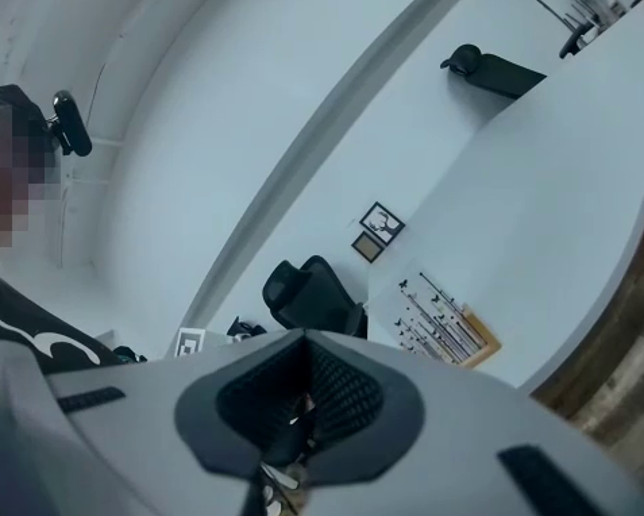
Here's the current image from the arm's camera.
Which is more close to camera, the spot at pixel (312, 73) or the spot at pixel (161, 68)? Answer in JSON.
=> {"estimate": "spot at pixel (312, 73)"}
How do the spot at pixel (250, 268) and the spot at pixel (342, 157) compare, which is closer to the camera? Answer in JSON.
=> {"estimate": "spot at pixel (342, 157)"}
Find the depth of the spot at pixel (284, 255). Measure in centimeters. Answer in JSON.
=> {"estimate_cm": 120.8}
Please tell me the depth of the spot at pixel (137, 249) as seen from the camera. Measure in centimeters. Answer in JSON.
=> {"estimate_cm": 138.3}
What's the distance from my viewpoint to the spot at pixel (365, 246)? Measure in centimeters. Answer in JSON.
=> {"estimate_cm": 105.5}
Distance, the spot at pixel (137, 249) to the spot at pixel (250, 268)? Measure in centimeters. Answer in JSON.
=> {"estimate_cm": 112.0}
